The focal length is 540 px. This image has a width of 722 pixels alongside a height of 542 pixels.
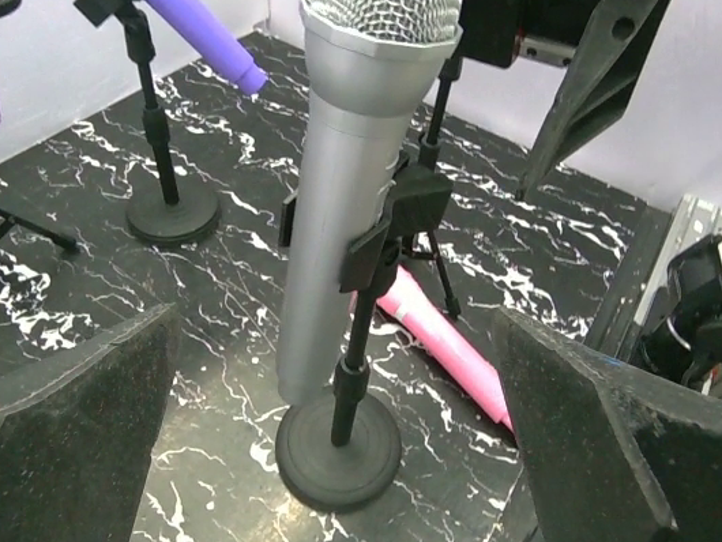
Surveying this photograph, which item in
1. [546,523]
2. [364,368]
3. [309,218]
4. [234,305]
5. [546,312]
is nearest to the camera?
[546,523]

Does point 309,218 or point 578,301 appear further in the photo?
point 578,301

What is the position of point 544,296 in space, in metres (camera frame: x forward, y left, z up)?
(0.607, -0.205, -0.028)

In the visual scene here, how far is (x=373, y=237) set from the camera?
0.684 feet

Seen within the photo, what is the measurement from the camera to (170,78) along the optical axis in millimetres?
812

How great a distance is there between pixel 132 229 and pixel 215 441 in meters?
0.273

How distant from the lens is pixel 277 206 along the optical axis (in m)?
0.656

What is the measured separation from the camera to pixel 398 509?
0.446 m

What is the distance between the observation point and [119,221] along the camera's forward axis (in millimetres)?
615

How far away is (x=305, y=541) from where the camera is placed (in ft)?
1.390

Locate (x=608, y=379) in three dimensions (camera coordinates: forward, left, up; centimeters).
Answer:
(9.3, -4.2, -1.9)

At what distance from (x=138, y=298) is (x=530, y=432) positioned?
0.504 meters

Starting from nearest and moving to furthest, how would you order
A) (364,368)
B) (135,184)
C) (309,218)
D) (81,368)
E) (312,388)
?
1. (81,368)
2. (309,218)
3. (312,388)
4. (364,368)
5. (135,184)

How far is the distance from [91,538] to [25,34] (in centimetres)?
71.1

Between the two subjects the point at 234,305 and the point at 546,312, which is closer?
the point at 234,305

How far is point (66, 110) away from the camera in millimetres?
705

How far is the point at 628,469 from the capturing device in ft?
0.273

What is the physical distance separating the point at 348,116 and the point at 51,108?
26.88 inches

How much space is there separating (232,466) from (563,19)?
40.6 cm

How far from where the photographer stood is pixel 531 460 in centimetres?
12.3

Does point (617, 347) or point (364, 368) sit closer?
point (364, 368)

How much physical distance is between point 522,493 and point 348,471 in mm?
157

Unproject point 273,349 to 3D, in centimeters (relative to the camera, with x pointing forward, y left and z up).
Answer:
(52.8, 8.7, -7.7)
